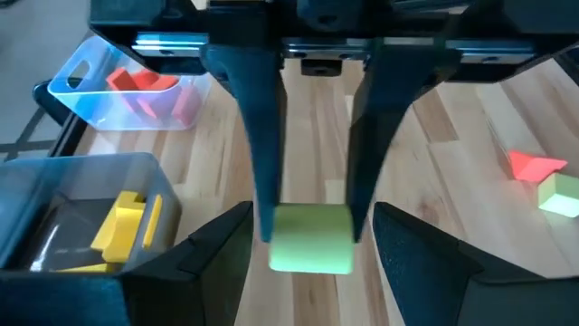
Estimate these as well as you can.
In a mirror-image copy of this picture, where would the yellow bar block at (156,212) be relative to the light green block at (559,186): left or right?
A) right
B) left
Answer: A) right
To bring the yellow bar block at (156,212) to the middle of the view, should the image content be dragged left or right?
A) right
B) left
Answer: A) right
